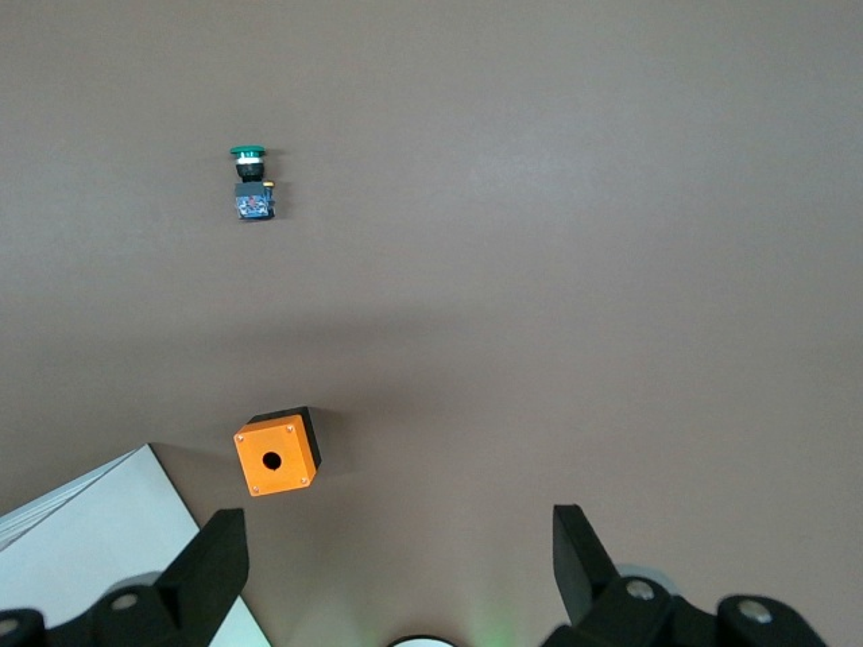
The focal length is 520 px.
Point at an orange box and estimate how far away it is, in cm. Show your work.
Pixel: (277, 445)
Edges: (240, 459), (316, 444)
Size in pixels = √((316 - 240)² + (459 - 444)²) = 77 px
Physical size ≈ 8.7 cm
Depth = focal length · physical size / size in pixels = 520 · 8.7 / 77 = 58.8 cm
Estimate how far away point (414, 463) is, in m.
0.657
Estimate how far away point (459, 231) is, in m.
0.604
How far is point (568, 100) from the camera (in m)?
0.576
